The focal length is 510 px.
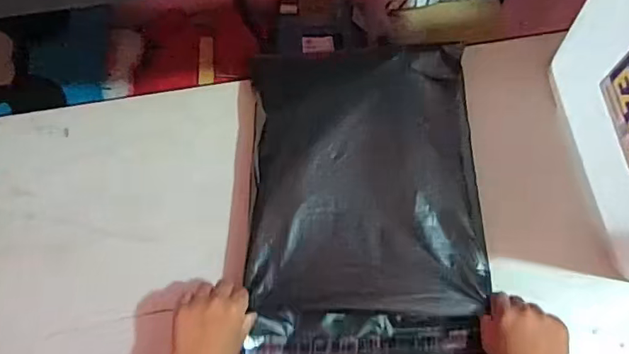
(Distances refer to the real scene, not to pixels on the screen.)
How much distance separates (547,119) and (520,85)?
64 millimetres

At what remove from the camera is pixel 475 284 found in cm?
57.0

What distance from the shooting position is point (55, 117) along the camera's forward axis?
66.1 cm

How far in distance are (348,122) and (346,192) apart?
0.294 feet

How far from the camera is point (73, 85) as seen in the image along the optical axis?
1.071 meters

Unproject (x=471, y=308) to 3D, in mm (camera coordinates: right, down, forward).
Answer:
(175, 147, 567)

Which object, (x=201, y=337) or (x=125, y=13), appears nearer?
(x=201, y=337)

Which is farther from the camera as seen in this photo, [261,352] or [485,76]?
[485,76]

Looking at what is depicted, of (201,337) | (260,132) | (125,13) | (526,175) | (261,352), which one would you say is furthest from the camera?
(125,13)

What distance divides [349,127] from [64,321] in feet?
1.365

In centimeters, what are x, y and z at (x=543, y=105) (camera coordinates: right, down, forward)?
(32.3, -10.0, 72.4)

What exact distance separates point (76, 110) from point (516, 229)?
0.640 m

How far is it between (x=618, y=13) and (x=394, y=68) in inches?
9.84

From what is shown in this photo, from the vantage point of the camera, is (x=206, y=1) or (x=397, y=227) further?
(x=206, y=1)

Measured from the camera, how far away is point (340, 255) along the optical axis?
59.1 cm

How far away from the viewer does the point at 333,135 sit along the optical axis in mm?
617

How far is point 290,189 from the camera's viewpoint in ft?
1.945

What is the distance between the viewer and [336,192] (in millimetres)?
597

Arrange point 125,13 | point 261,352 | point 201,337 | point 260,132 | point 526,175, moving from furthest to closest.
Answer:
point 125,13, point 526,175, point 260,132, point 261,352, point 201,337

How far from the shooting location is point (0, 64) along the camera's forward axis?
1004 millimetres

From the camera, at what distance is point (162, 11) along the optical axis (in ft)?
3.702

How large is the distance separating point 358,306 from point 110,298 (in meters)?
0.308

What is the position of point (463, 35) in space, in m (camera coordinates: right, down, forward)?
(0.349, -0.330, 1.200)
